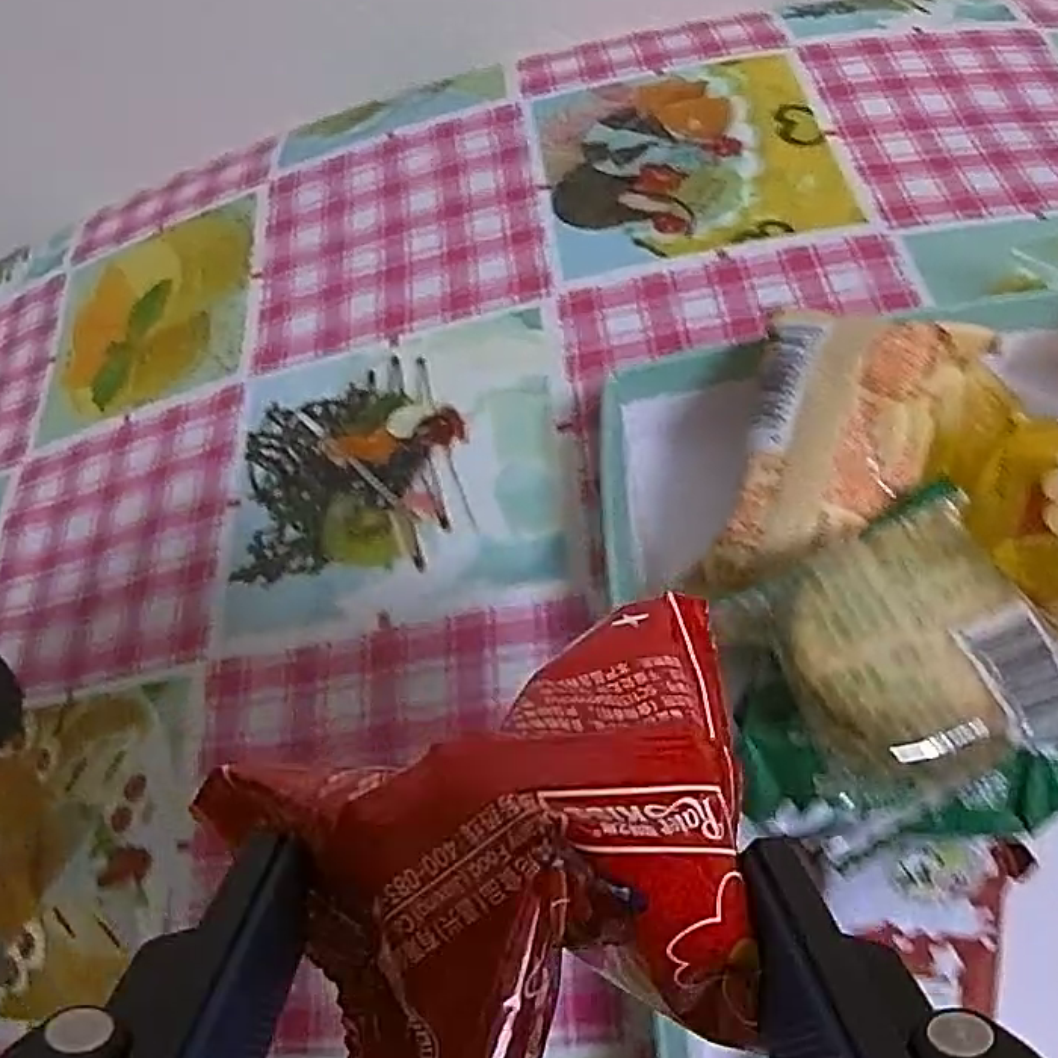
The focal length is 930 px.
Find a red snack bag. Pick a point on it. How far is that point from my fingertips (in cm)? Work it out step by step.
Where the fingertips would meet: pixel (514, 861), depth ≈ 12.9 cm
Red snack bag: pixel (579, 827), depth ≈ 9.7 cm
Forward = object depth - fingertip depth = 9.7 - 12.9 = -3.2 cm
Right of the fingertips ≈ 0.7 cm
Down from the fingertips ≈ -1.3 cm
Distance = sqrt(forward^2 + right^2 + down^2) = sqrt((-3.2)^2 + 0.7^2 + (-1.3)^2) = 3.5 cm
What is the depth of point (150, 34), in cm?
37.6
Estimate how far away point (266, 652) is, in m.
0.285
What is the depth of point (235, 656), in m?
0.287
